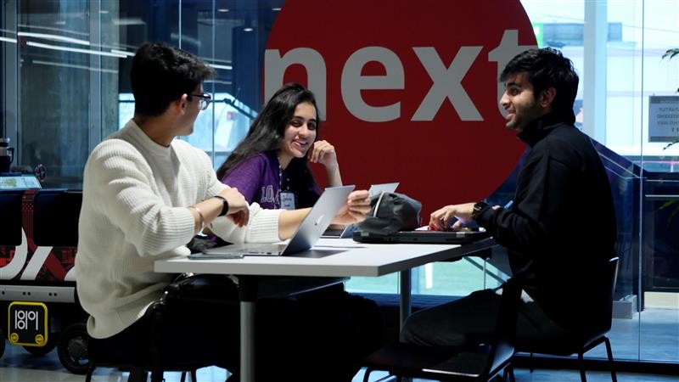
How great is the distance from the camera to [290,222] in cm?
292

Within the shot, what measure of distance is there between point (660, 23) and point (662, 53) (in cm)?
16

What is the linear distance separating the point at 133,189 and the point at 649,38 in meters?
3.41

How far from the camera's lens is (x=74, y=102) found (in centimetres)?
577

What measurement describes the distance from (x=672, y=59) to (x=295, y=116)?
235 centimetres

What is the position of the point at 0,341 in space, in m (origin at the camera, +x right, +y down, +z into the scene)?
(-1.71, 0.76, 4.83)

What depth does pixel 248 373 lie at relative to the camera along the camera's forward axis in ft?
7.73

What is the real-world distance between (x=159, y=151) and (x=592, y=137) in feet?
9.73

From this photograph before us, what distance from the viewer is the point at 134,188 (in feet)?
7.66

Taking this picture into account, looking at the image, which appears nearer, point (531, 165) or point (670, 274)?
point (531, 165)

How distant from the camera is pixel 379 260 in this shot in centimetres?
226

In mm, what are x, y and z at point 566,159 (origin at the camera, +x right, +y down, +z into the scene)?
(616, -86, 2604)

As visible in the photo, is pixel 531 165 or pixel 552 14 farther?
pixel 552 14

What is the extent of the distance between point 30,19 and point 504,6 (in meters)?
2.90

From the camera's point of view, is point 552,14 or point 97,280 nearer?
point 97,280

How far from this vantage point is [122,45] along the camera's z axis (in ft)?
18.6

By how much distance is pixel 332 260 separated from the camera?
2.26 meters

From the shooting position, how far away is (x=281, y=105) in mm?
3510

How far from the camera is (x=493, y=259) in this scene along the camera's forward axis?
519 centimetres

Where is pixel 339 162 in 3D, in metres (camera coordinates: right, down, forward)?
(0.00, -0.15, 5.03)

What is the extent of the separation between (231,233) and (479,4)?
2518 mm
